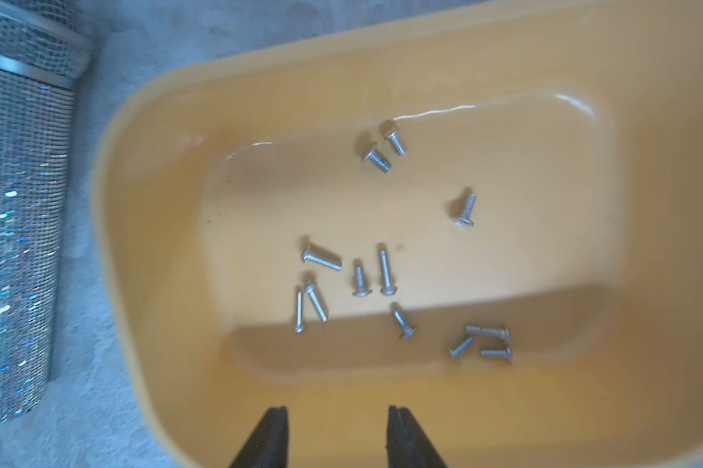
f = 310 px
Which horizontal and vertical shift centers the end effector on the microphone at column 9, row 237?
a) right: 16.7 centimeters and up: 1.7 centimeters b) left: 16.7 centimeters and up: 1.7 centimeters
b
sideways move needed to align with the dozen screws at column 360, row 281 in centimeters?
Right: 1.0 centimeters
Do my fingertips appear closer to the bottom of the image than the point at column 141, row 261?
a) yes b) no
a
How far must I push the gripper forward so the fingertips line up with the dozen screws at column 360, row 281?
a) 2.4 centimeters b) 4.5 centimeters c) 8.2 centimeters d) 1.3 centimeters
c
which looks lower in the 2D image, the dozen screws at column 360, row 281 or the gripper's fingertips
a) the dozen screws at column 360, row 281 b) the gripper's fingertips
b
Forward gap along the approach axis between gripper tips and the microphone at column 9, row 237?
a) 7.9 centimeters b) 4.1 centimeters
a
